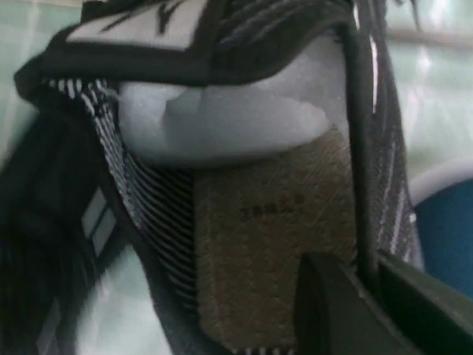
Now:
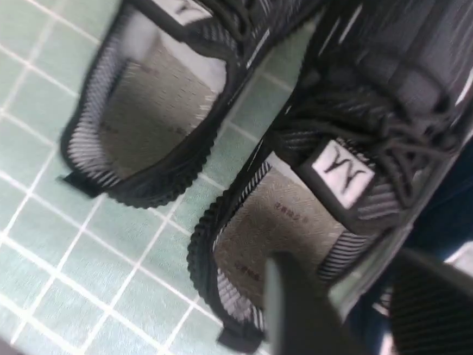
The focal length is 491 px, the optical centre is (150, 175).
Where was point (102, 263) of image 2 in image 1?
out of view
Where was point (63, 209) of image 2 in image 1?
out of view
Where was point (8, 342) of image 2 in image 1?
out of view
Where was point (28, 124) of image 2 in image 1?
out of view
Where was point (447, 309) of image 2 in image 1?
on the gripper
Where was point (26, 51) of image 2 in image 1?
out of view
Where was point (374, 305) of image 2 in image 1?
out of view
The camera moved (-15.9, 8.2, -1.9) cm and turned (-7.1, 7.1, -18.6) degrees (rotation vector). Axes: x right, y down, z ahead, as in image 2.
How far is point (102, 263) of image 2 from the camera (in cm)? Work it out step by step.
Match in image 1: out of view, so can't triangulate
Estimated depth ≈ 36.0 cm
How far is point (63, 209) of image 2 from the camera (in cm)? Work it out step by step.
Match in image 1: out of view, so can't triangulate
Estimated depth ≈ 36.2 cm
